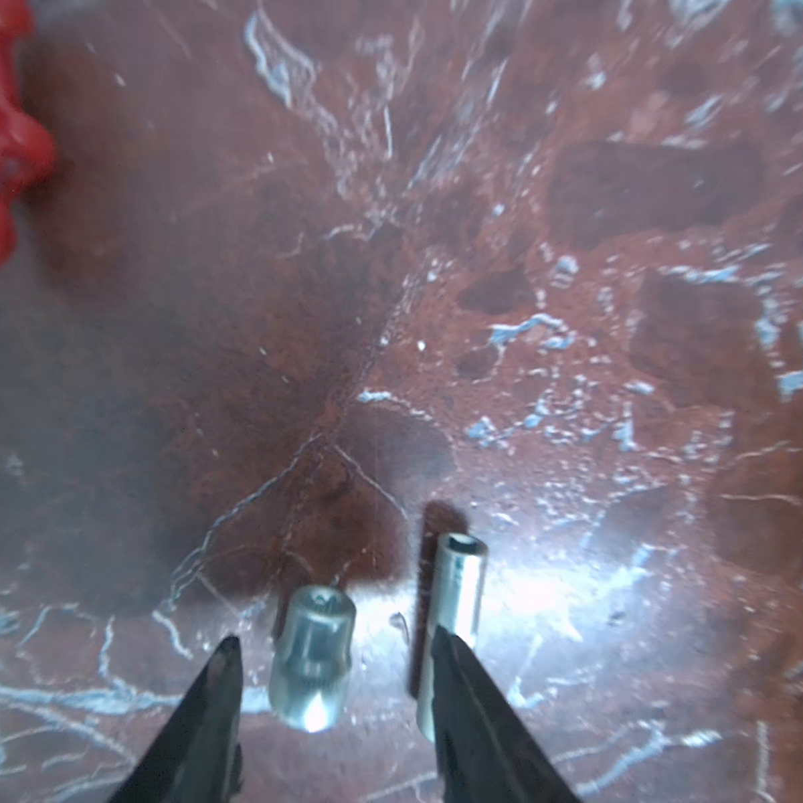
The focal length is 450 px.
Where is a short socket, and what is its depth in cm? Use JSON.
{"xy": [312, 648], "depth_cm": 9.7}
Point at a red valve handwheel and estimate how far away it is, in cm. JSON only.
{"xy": [0, 174], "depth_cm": 7.8}
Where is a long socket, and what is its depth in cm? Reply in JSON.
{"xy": [459, 553], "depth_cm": 10.3}
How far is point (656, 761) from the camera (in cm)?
12.9
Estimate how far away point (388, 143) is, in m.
0.097
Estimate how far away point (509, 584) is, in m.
0.116
